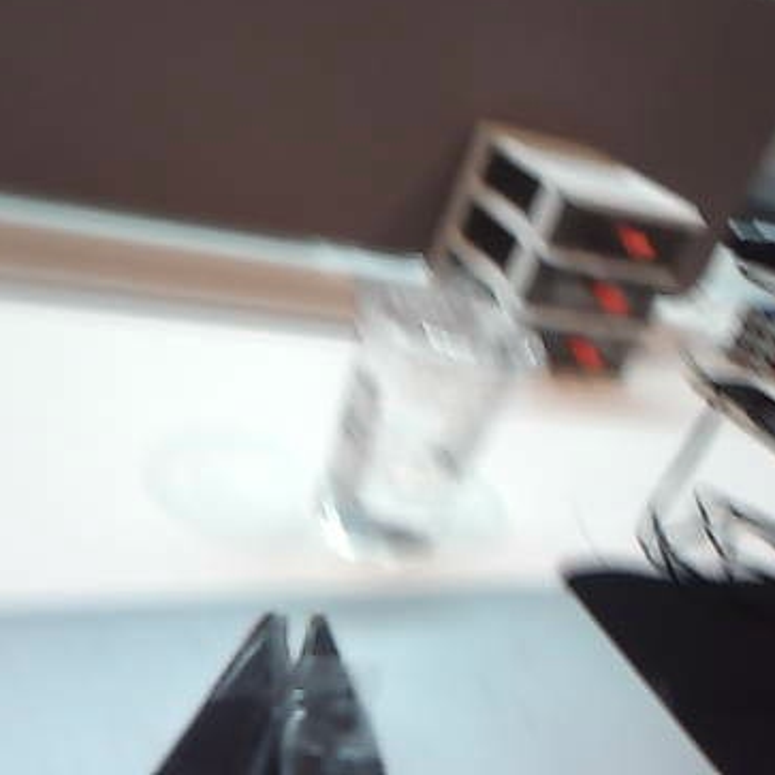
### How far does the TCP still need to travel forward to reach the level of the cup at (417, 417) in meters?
0.283 meters.

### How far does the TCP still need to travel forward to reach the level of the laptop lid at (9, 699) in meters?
0.134 meters.

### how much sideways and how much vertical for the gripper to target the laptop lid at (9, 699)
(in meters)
0.110 meters to the left and 0.185 meters down.

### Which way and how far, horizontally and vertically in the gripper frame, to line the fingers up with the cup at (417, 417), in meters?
0.019 meters to the right and 0.191 meters down.

